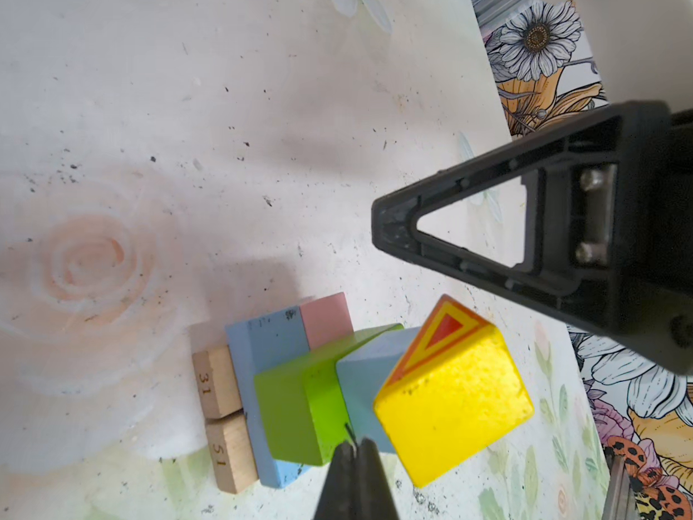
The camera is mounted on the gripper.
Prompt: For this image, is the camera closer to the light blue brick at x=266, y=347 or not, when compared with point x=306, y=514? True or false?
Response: True.

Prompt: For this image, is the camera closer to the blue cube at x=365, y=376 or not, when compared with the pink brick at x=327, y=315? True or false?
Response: True.

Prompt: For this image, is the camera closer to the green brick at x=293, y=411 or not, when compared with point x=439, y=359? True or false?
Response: False.

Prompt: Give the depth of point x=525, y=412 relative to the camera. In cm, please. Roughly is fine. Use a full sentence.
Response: In camera coordinates, point x=525, y=412 has a depth of 10 centimeters.

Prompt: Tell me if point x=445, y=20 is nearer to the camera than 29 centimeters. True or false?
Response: False.

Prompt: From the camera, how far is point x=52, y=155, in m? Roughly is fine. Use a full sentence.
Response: From where the picture was taken, point x=52, y=155 is about 0.14 meters away.

